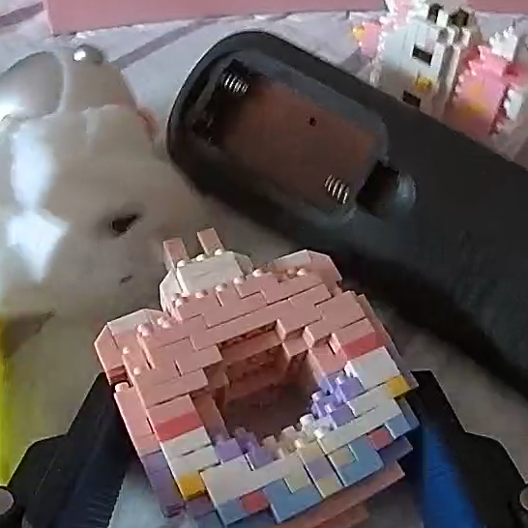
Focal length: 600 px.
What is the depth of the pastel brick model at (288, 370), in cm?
10.4
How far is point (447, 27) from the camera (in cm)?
15.1
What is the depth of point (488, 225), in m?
0.119
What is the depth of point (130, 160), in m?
0.115
